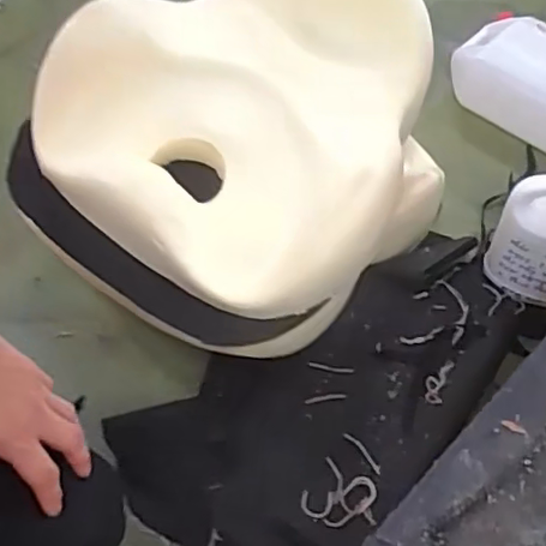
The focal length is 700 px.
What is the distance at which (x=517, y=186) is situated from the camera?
1117 millimetres

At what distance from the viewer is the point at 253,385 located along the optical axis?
1.17 meters

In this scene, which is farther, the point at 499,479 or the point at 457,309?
the point at 457,309

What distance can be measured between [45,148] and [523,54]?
1.01m

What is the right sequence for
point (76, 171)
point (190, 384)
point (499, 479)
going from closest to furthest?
1. point (499, 479)
2. point (76, 171)
3. point (190, 384)

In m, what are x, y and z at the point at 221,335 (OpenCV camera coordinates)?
(-0.071, 0.085, 0.990)

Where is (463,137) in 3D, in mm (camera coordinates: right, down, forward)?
(417, -296, 1502)

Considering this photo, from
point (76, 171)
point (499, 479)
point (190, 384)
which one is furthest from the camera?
point (190, 384)

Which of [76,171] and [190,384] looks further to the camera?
[190,384]

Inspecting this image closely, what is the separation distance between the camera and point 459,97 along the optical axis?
1.52 m

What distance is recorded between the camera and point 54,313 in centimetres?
127.3

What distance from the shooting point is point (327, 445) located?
1.11 metres

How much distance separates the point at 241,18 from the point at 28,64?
3.224ft

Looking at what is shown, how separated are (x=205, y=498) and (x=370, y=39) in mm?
757

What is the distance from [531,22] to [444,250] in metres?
0.62

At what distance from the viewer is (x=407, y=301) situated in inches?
48.49

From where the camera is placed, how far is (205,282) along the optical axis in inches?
38.05

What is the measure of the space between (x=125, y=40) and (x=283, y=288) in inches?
19.89

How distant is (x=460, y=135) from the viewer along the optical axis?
4.947ft

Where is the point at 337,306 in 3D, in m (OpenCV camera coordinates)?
(0.097, 0.048, 1.057)

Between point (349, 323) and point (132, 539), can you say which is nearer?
point (132, 539)

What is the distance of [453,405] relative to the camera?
1137mm

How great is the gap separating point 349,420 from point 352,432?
0.064ft
